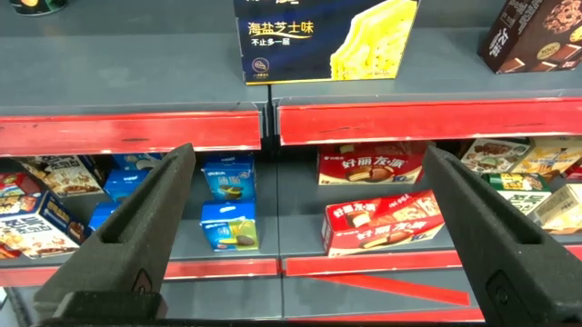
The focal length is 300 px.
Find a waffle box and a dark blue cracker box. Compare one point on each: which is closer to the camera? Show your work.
Waffle box: at (312, 40), depth ≈ 24.4 cm
Dark blue cracker box: at (229, 169), depth ≈ 54.2 cm
Compare the depths: 24.4 < 54.2
Closer to the camera: waffle box
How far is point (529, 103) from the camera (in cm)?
26.5
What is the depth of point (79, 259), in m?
0.069
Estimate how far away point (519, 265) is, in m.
0.071
